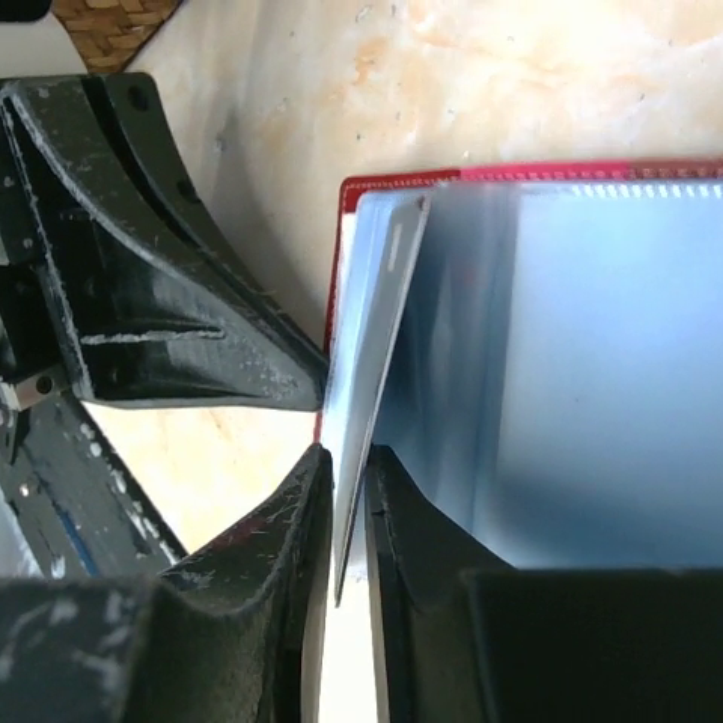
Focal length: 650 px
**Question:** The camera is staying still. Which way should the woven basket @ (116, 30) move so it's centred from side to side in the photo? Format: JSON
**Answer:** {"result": "right"}

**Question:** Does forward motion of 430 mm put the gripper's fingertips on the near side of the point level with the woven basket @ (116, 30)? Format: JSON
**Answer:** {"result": false}

